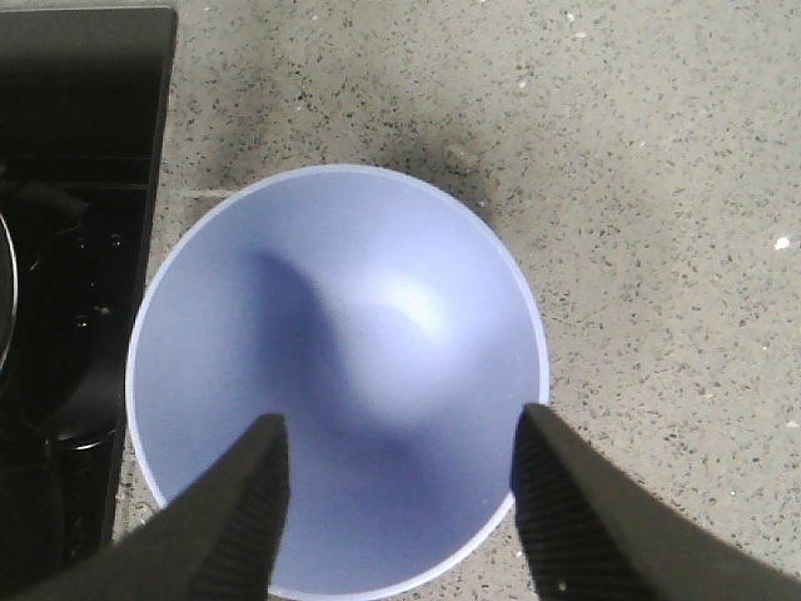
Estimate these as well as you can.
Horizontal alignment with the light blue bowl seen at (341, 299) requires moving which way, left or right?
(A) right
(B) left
B
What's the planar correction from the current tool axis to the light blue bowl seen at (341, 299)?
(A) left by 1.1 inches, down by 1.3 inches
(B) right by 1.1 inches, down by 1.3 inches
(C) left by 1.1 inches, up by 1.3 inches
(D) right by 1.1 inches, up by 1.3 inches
A
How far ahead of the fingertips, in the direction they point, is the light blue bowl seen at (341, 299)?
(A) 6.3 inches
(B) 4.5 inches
A
